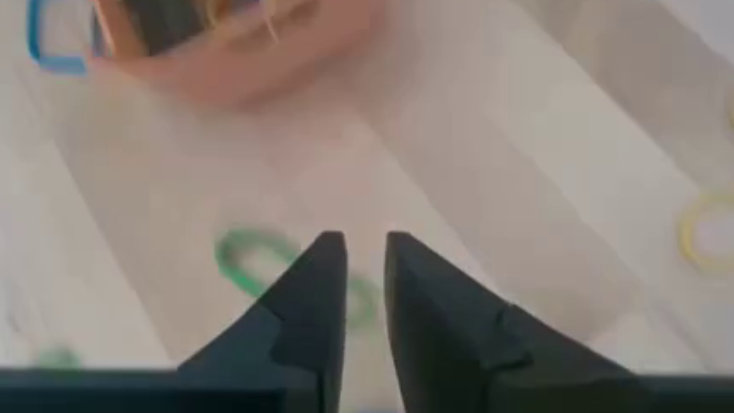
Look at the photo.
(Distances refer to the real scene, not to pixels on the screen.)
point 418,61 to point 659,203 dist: 12.3 cm
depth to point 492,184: 25.9 cm
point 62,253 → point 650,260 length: 27.5 cm
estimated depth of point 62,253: 27.7 cm
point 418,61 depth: 27.5 cm
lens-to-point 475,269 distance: 25.2 cm
